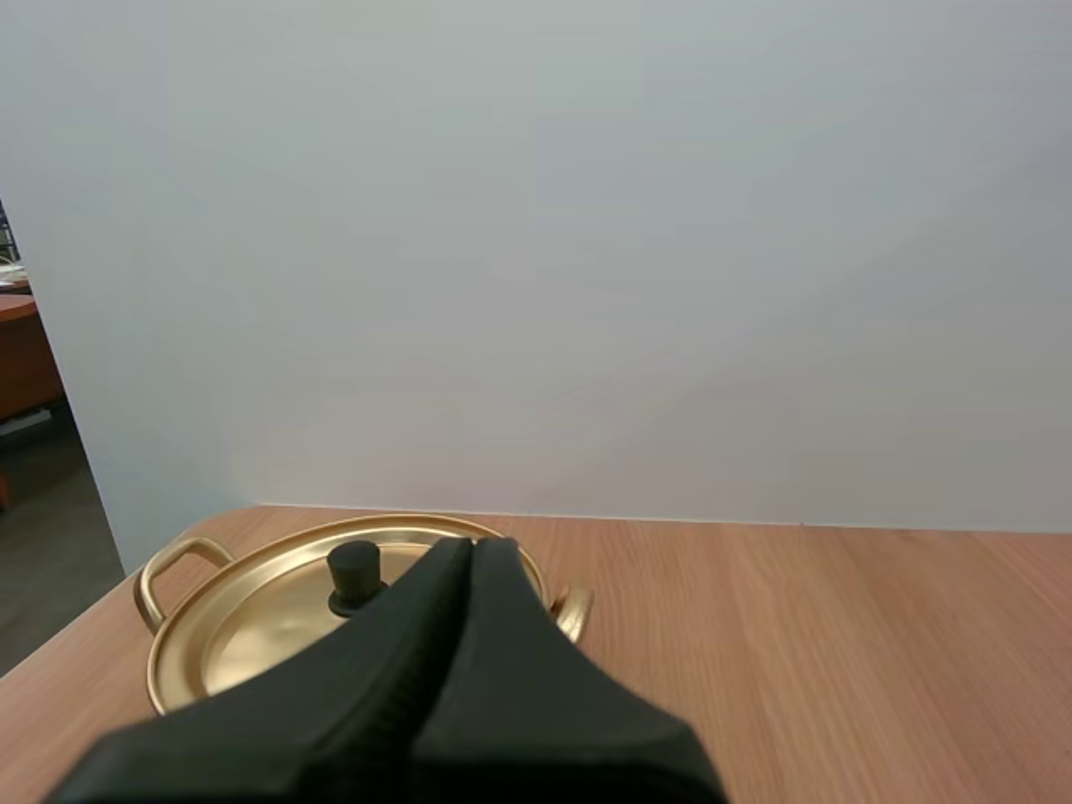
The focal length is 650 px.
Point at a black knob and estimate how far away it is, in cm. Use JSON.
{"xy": [354, 572], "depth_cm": 28.1}
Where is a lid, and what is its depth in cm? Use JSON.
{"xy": [270, 612], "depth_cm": 29.8}
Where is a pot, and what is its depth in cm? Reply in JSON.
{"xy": [164, 659], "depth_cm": 26.4}
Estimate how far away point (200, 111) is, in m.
0.435
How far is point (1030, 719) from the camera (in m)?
0.313
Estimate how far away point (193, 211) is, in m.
0.464
